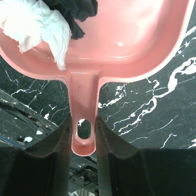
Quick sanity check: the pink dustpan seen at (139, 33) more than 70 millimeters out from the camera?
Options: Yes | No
Yes
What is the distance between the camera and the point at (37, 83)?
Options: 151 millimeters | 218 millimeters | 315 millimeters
218 millimeters
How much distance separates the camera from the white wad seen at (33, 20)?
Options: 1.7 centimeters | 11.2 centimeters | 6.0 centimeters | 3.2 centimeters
11.2 centimeters
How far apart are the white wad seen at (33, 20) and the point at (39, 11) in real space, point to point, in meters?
0.008 meters
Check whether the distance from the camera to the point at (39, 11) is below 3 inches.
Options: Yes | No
No
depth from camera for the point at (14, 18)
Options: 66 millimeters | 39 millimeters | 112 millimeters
112 millimeters
